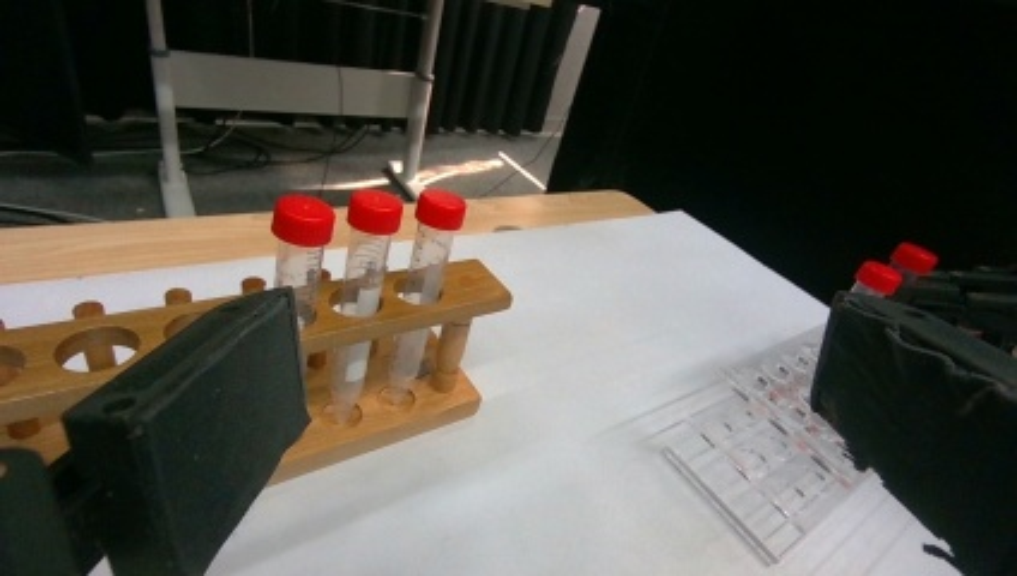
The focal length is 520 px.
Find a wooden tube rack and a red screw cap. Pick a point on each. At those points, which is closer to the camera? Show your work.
Wooden tube rack: at (44, 387), depth ≈ 15.7 cm
Red screw cap: at (440, 205), depth ≈ 21.5 cm
Comparison: 15.7 < 21.5
Closer: wooden tube rack
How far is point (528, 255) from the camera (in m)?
0.471
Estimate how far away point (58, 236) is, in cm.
36.3
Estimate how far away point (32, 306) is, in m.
0.286
